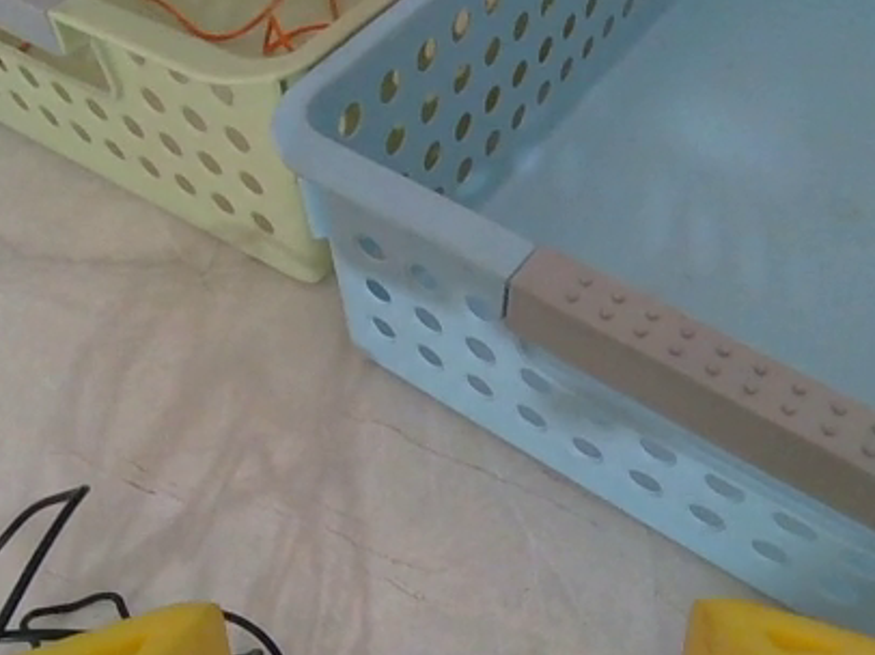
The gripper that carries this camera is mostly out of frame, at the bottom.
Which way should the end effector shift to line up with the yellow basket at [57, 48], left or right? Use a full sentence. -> Compared with the jaws, the yellow basket at [57, 48] is off to the left.
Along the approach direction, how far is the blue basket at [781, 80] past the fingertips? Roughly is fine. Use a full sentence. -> The fingertips would come level with the blue basket at [781, 80] after a forward move of 0.25 meters.
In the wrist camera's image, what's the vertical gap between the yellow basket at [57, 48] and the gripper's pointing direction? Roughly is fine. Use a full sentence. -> In the gripper's frame, the yellow basket at [57, 48]'s up/down displacement from the approach line is 0.04 meters up.
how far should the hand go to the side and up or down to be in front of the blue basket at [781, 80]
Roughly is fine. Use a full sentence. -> Getting the TCP in line with the blue basket at [781, 80] takes 0.12 meters right and 0.02 meters up.
